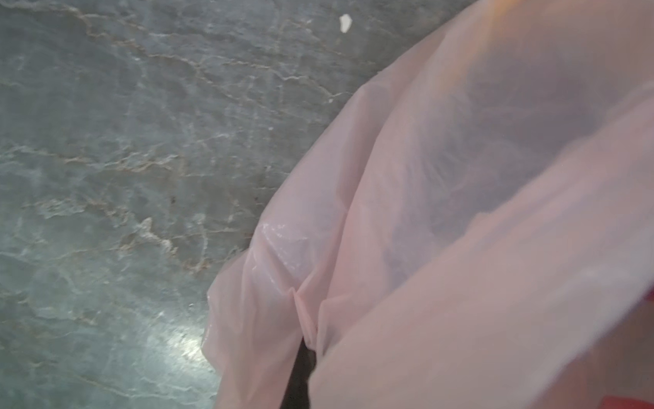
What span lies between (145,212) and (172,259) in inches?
1.01

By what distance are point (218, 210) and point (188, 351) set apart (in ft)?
0.216

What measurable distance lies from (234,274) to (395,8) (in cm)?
16.8

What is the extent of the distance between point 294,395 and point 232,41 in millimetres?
153

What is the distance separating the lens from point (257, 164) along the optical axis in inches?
5.40

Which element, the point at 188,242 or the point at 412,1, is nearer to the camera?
the point at 188,242

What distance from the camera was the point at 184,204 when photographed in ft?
0.428

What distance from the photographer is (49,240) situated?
0.394 feet

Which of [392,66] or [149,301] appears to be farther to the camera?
[392,66]

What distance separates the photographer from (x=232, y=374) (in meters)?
0.125

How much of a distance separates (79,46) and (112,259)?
101 mm

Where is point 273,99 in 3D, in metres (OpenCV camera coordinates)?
(-0.029, -0.054, 0.140)

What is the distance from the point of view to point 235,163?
0.135 metres

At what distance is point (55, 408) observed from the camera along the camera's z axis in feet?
0.385

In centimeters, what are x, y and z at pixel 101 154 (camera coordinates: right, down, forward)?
(-11.2, -2.3, 12.6)

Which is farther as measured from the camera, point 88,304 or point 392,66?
point 392,66

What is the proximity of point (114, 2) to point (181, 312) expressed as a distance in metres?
0.152

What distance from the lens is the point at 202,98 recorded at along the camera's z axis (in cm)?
13.4

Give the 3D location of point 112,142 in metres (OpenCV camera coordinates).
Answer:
(-0.107, -0.029, 0.127)

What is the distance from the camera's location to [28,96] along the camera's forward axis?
0.122 meters

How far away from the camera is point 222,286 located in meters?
0.130
